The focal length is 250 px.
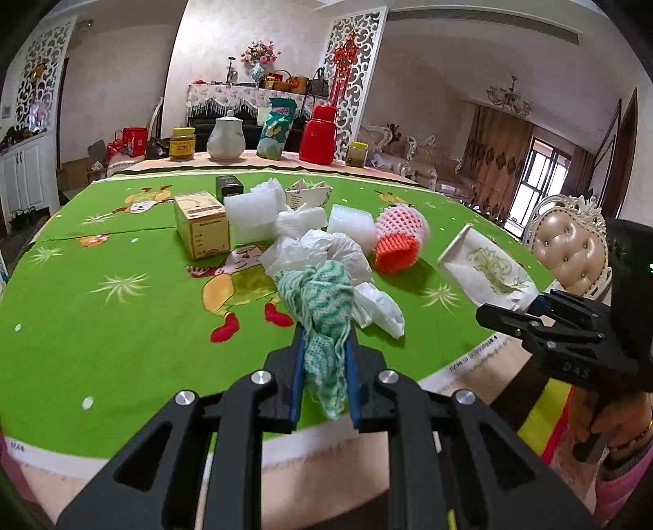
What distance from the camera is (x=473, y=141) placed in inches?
166.74

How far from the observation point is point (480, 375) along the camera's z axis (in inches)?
7.81

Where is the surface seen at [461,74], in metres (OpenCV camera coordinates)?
(2.506, -3.574, 3.077)

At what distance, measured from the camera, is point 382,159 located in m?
3.16

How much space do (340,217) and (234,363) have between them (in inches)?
8.89

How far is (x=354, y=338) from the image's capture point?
4.15 inches

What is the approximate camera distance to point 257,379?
0.08 m

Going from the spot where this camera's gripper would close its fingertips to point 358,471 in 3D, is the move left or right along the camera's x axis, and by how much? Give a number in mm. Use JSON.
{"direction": "right", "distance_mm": 20}

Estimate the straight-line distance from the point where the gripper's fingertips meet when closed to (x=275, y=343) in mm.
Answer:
80

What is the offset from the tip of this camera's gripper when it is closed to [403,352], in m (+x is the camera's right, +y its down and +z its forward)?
(0.071, 0.042, 0.082)

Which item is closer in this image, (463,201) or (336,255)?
(336,255)

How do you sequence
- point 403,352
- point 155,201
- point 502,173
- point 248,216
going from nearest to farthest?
point 403,352 → point 248,216 → point 155,201 → point 502,173

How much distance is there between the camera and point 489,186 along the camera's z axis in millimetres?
4236

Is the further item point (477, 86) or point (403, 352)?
point (477, 86)

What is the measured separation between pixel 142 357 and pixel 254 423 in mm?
150

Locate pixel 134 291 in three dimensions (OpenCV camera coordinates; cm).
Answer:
(-19.1, 2.3, 19.8)

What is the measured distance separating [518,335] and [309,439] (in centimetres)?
15.5

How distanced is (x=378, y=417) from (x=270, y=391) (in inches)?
1.42

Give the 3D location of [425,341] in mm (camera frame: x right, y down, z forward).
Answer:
(100, 73, 229)

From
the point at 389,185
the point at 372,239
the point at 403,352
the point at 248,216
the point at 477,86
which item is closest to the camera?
the point at 403,352

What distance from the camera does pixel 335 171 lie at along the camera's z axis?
33.08 inches

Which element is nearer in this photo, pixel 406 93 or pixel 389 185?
pixel 389 185

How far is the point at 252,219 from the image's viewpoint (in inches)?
9.56

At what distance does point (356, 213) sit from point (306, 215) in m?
0.08

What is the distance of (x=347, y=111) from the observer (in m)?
2.29

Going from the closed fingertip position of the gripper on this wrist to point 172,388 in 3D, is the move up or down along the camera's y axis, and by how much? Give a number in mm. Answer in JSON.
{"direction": "down", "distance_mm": 48}

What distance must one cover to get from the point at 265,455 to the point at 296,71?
10.676 feet
